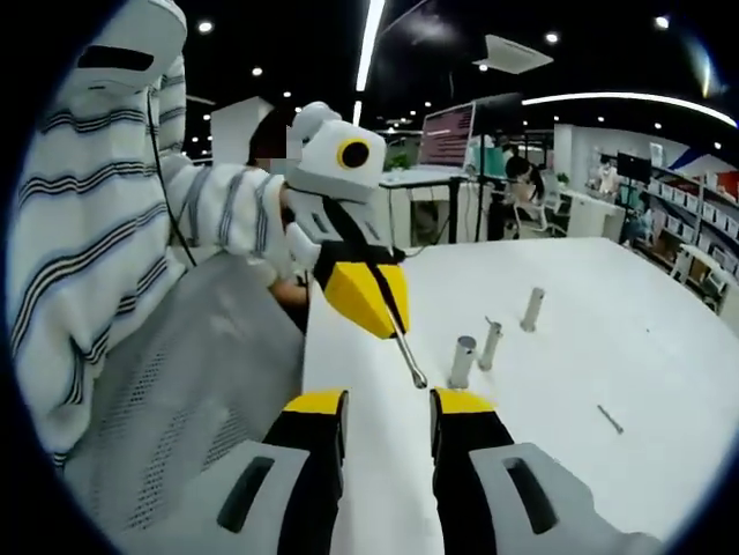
Prompt: Distance of the surface at (401, 490) from camera < 300 millimetres? Yes or no?
Response: yes

Prompt: Which is closer to the camera if you compare the surface at (587, 220) and the surface at (482, 345)? Tell me briefly.
Response: The surface at (482, 345) is closer.

Prompt: In this image, is the surface at (566, 195) over 5000 millimetres away from the camera? Yes or no?
Response: no

Prompt: Please report the distance between the lens and the surface at (198, 281). (Unit: millimeters) Tell me briefly.
Response: Maybe 204 millimetres.

Prompt: How far from the surface at (401, 490) is the surface at (482, 345) (millimeters)? Tell me briefly.
Response: 211 millimetres

Prompt: Which of the two, the surface at (521, 224) or the surface at (231, 439), is further from the camera? Tell me briefly.
Response: My answer is the surface at (521, 224).

Prompt: If you measured straight from the surface at (231, 439) to the surface at (198, 281) with a ruler, what would you get (millimeters)? Tell me briefly.
Response: That's roughly 160 millimetres.

